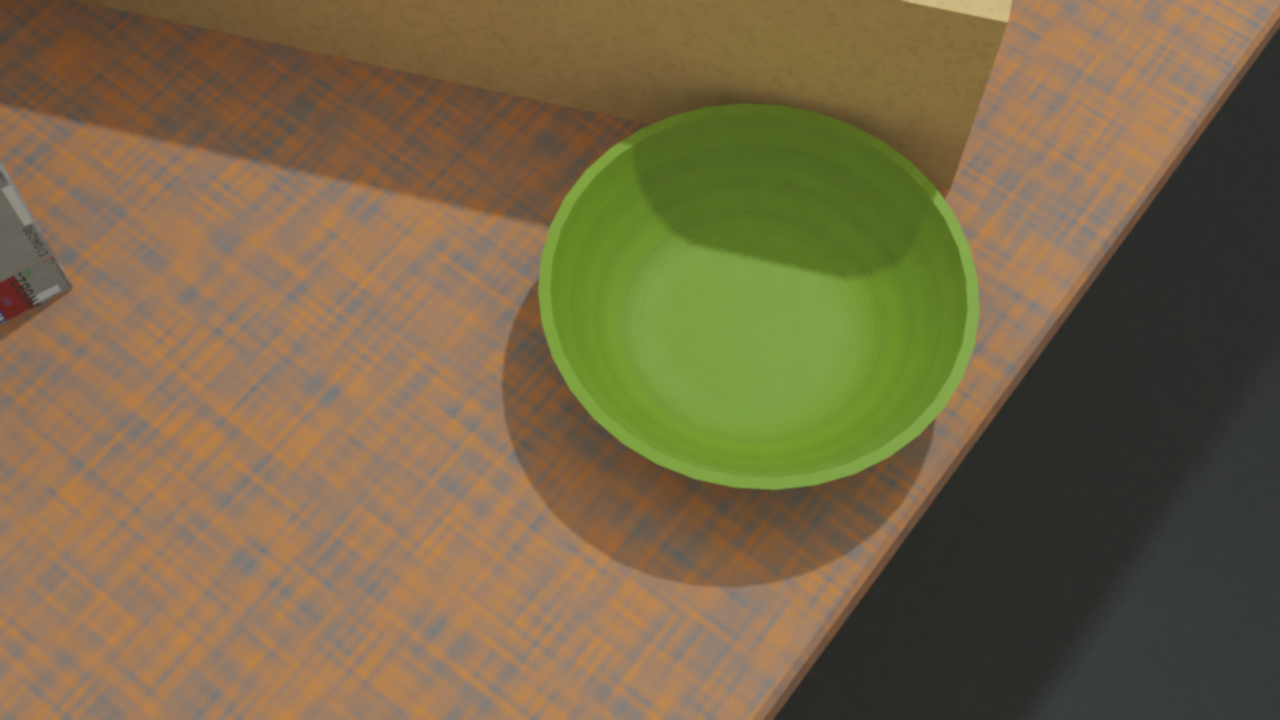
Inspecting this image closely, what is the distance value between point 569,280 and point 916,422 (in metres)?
0.097

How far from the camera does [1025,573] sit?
120.7 centimetres

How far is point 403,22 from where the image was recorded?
453 millimetres

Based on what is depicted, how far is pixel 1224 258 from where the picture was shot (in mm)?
1333

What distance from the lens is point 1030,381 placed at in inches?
50.37

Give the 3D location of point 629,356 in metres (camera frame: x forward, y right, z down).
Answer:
(0.426, -0.003, -0.001)

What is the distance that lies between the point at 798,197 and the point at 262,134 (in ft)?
0.510

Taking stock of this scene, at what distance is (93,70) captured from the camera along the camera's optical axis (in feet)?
1.550

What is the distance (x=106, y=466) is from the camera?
0.416 metres

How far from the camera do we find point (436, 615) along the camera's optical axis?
40.0cm

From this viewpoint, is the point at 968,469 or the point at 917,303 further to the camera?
the point at 968,469

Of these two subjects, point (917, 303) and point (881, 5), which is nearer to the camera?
point (881, 5)

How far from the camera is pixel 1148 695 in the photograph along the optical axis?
3.828 ft

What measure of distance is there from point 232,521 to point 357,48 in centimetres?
14.7

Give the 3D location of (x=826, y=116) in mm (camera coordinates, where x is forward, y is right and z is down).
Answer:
(436, 51, -66)

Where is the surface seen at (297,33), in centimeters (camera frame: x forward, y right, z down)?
(47.0, -10.0, -9.6)

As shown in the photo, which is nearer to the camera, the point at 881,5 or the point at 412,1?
the point at 881,5

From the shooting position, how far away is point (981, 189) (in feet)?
1.503

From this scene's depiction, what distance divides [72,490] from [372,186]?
0.383ft

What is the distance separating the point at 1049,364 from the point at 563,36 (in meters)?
0.920

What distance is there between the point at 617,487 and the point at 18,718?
0.156 m

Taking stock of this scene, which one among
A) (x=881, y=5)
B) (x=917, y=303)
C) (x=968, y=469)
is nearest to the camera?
(x=881, y=5)

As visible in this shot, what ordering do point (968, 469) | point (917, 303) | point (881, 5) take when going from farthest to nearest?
point (968, 469)
point (917, 303)
point (881, 5)
